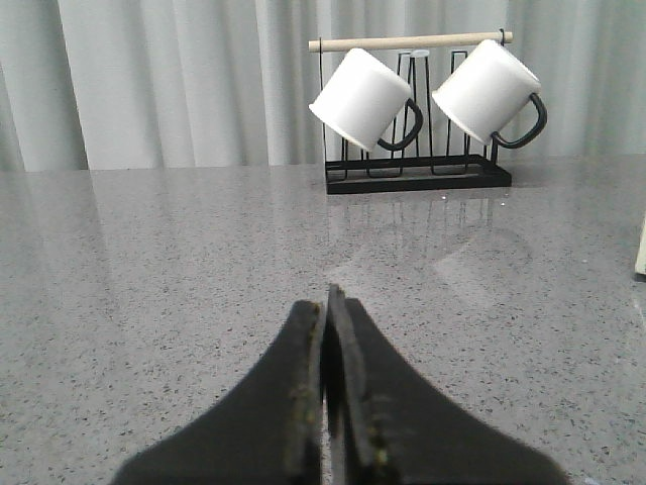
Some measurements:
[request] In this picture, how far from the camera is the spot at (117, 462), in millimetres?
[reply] 228 mm.
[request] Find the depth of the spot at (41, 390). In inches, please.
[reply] 10.7 in.
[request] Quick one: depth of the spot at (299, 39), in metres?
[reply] 0.741 m.
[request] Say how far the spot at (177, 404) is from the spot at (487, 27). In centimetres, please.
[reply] 67.2 cm.
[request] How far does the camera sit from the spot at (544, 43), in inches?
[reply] 29.0 in.
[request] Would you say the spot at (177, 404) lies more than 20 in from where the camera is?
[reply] No.
